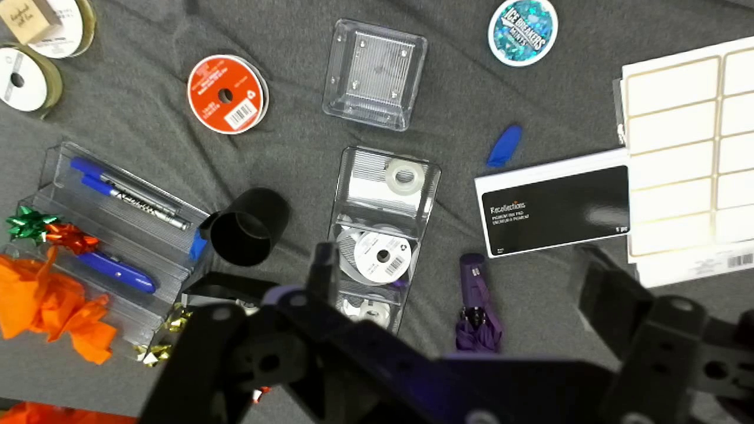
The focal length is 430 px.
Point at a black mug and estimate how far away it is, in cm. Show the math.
Location: (242, 230)
Edges: (219, 255), (280, 196)
Span in the image = √((280 - 219)² + (255 - 196)²) = 85 px
Physical span ≈ 11.7 cm
Distance from the camera = focal length · physical span / span in the image = 430 · 11.7 / 85 = 59.2 cm
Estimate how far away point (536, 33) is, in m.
0.510
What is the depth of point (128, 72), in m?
0.577
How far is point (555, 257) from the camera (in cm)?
64.6
